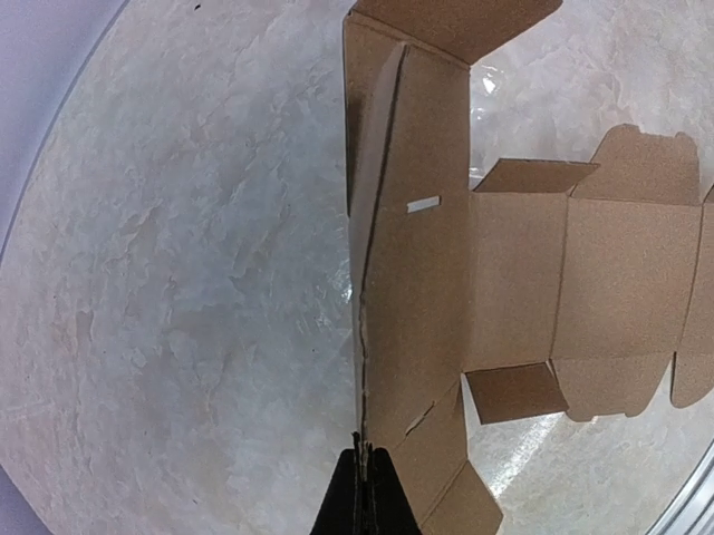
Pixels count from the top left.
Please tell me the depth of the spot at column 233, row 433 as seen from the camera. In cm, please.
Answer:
27.2 centimeters
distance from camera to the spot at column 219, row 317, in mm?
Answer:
278 millimeters
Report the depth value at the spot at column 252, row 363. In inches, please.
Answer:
10.7 inches
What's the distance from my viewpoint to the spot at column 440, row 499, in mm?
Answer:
201 millimeters
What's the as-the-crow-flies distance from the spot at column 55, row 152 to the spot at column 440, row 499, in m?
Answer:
0.483 meters
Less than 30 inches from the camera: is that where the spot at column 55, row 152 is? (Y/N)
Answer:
Y
